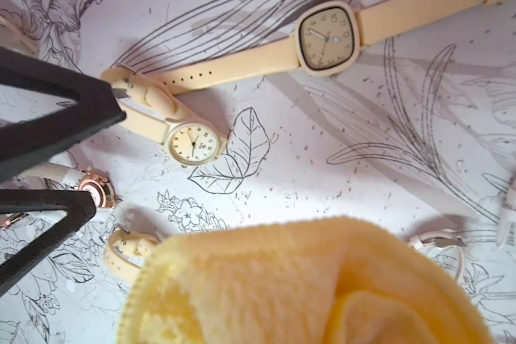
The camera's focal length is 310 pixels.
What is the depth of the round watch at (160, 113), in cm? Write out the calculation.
Real size ≈ 3.2 cm
Edge pixels: (146, 137), (172, 96)
Size in pixels = √((172 − 146)² + (137 − 96)²) = 49 px
Depth = focal length × real size ÷ size in pixels = 310 × 3.2 ÷ 49 = 20.2 cm
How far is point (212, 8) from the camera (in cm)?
18.7
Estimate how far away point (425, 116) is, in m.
0.168
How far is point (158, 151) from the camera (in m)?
0.220
